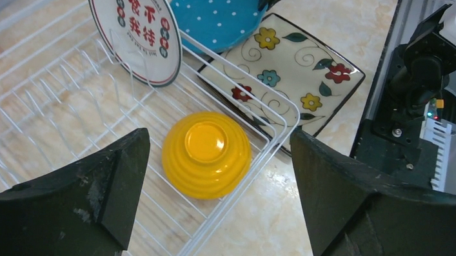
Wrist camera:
Question: Measure the width of the yellow bowl from the image.
Answer: The yellow bowl: about 0.119 meters.

Question: Find the distance between the yellow bowl near column 206, row 147 and the square plate near column 298, row 66.
Answer: Approximately 0.246 meters.

Question: Is it the square plate near column 298, row 66 or the yellow bowl that's closer to the camera?
Answer: Should be the yellow bowl.

